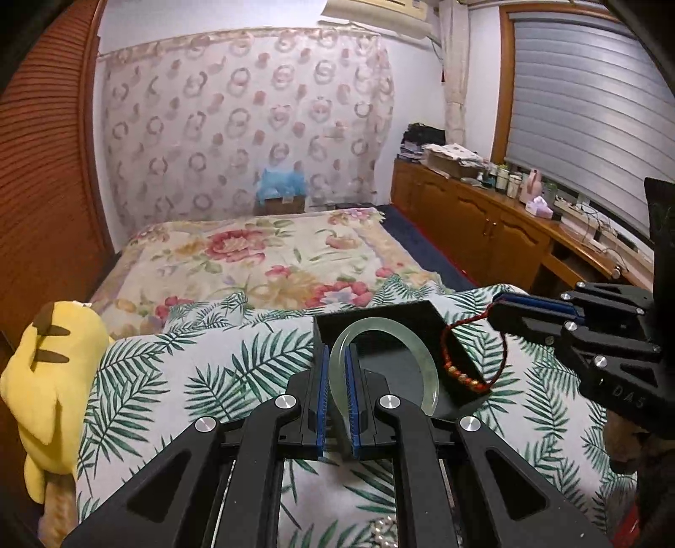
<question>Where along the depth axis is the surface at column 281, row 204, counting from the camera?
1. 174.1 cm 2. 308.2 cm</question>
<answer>1</answer>
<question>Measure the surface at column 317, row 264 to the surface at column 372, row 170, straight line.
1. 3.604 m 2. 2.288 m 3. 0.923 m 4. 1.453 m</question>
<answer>4</answer>
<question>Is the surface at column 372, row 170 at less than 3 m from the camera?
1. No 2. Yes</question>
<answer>2</answer>
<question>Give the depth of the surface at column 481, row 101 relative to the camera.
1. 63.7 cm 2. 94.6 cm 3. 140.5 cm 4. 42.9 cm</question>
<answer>3</answer>
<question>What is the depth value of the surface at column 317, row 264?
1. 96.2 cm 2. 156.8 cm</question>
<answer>1</answer>
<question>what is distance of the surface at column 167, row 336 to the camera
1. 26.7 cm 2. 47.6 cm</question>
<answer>1</answer>
